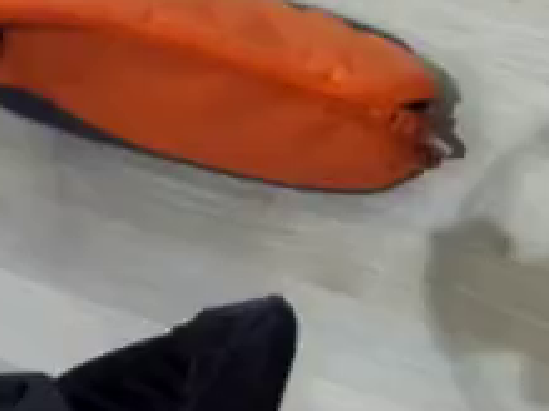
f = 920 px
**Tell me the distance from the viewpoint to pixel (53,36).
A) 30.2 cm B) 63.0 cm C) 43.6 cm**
C)

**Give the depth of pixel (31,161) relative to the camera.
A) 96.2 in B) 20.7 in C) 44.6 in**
B)

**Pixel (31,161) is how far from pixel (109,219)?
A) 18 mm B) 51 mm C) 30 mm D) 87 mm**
B)

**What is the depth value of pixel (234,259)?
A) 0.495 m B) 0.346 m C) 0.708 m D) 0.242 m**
A)

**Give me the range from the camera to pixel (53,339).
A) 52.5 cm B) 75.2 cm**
A)

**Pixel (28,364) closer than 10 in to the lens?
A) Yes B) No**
B)

